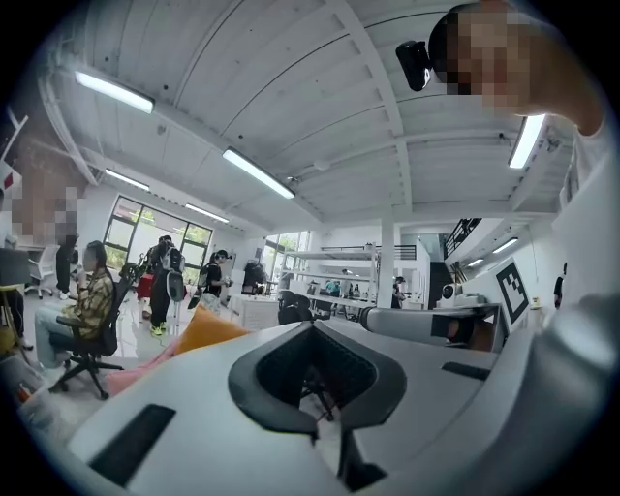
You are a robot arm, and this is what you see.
Give the depth of the spot at pixel (252, 258) relative to the camera.
Answer: 5.96m.
How far is the spot at pixel (252, 258) located from the spot at pixel (357, 168)?
Answer: 5.38m.
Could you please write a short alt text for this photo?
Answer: Fisheye view of a bright, white-ceilinged workspace with several people standing and sitting beyond a pale surface in the foreground.
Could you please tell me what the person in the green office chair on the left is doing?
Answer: The office chair is black; they're sitting.
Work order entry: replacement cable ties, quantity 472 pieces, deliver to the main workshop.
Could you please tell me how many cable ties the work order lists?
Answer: 472 pieces
In this photo, does the pillow at (203, 329) lie less than 0.4m from the point the shot was taken from? Write 1 for yes and 0 for no.
Answer: 0
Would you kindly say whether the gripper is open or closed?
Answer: The dark jaws at the bottom of the view appear to be open, with a gap between them.
